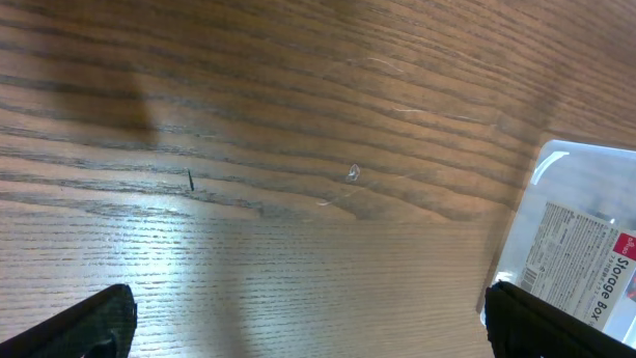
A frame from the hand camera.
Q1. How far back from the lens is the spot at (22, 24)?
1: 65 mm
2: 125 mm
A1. 2

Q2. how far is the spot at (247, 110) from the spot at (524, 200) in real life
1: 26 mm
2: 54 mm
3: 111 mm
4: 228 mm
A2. 4

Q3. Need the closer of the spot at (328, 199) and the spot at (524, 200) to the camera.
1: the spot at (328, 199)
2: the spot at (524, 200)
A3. 1

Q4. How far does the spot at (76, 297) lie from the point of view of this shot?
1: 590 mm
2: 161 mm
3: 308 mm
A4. 2

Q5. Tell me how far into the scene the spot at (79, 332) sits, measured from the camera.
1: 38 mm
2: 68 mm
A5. 2

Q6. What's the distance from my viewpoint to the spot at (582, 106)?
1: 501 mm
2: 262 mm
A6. 2

